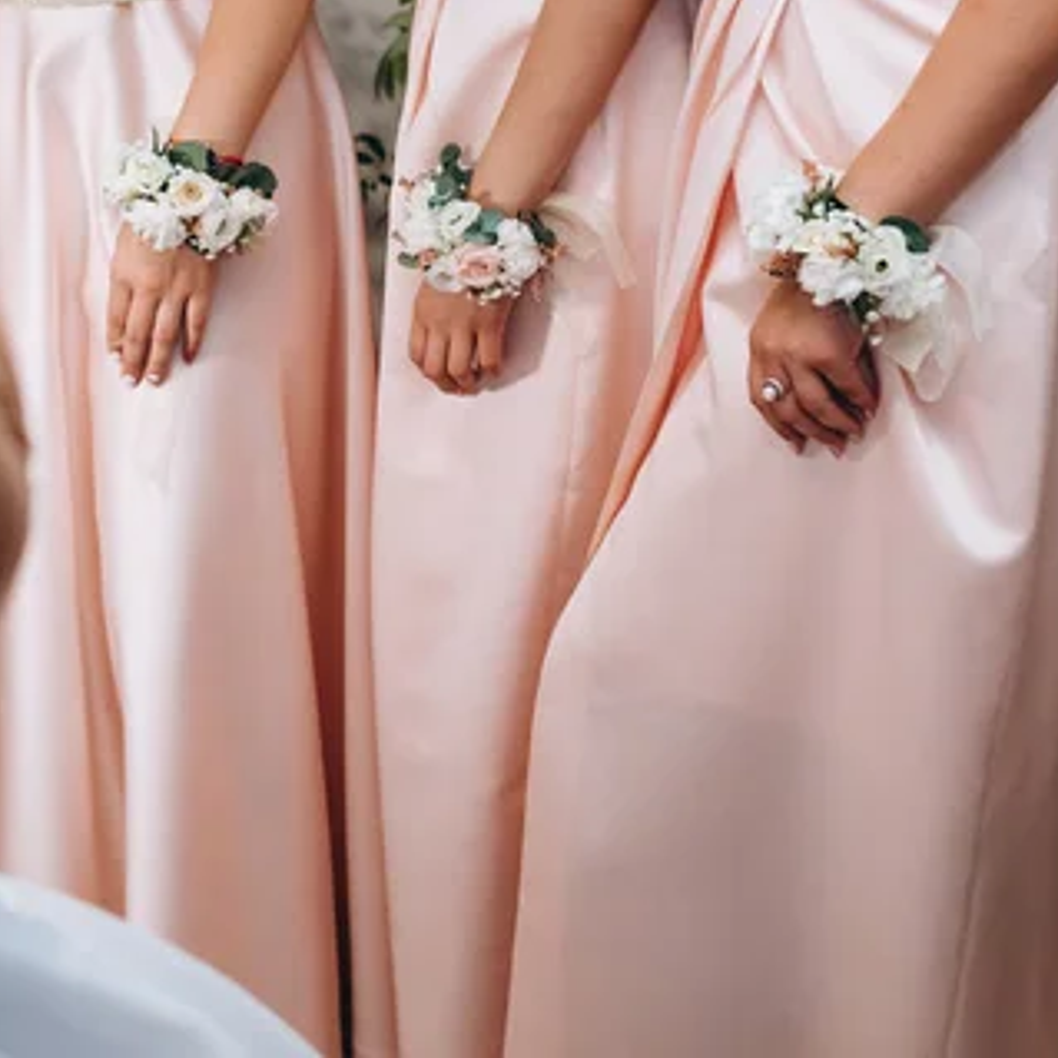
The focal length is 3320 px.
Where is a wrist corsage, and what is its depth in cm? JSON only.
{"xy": [847, 253], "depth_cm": 170.0}
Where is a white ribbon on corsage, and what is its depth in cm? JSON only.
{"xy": [943, 320], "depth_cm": 171.7}
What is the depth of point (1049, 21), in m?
1.66
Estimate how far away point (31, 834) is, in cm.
206.7
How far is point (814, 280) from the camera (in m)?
1.71
